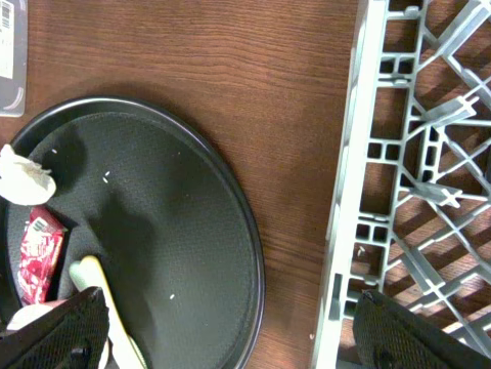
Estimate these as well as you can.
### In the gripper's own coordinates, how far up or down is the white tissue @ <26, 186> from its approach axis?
down 0.081 meters

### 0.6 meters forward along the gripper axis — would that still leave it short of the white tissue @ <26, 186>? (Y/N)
N

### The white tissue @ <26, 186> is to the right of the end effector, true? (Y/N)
N

